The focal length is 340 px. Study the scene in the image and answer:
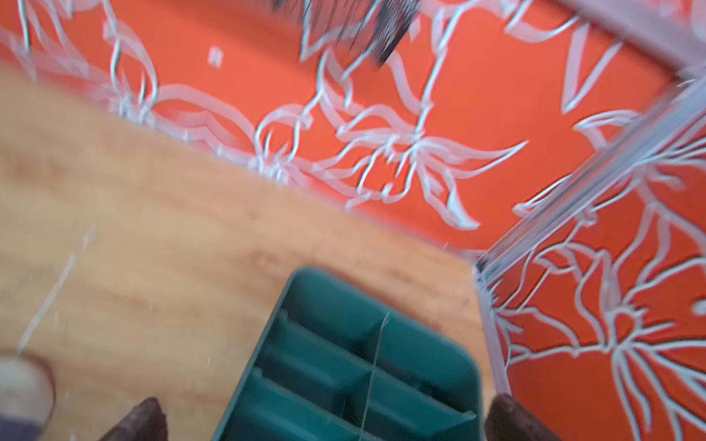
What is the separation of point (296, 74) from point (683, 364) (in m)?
0.55

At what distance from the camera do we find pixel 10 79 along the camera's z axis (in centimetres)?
45.6

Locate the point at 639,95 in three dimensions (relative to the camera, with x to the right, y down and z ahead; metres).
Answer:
(0.370, -0.153, 0.468)

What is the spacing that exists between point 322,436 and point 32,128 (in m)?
0.52

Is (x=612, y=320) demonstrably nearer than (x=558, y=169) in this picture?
Yes

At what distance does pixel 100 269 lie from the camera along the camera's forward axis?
35.4 cm

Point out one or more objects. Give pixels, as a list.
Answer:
- green compartment tray (378, 346)

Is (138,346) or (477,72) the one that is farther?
(477,72)

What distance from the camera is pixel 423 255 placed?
0.60m

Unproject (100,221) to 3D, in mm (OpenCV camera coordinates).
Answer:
(-308, 1, 386)

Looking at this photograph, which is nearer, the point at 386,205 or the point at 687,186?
the point at 687,186

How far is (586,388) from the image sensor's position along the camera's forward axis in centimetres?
45.7

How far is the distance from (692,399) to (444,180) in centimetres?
36.7

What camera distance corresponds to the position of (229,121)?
53.9 centimetres

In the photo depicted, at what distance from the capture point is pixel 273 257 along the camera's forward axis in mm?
465

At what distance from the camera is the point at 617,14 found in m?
0.39

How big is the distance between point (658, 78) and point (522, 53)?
0.568 ft

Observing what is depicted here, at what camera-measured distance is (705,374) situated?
361 mm
